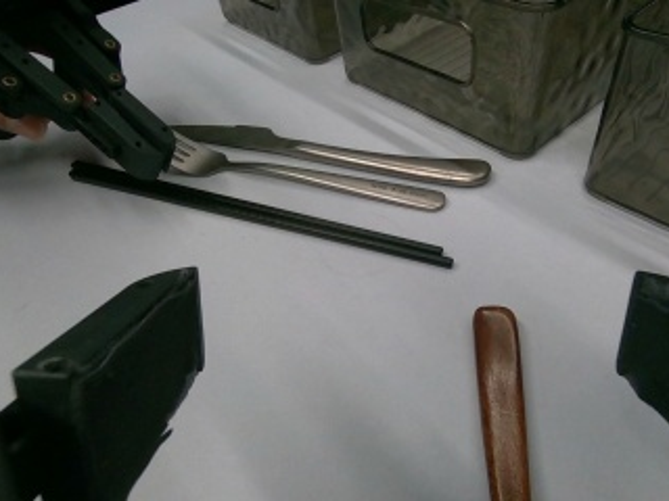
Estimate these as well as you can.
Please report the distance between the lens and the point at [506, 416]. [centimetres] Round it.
approx. 14 centimetres

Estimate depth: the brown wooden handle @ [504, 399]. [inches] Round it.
approx. 6 inches

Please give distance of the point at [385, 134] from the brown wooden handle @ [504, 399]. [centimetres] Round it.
approx. 17 centimetres

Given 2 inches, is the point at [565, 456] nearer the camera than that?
no

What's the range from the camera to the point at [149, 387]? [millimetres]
approx. 67 millimetres

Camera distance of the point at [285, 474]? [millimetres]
approx. 148 millimetres

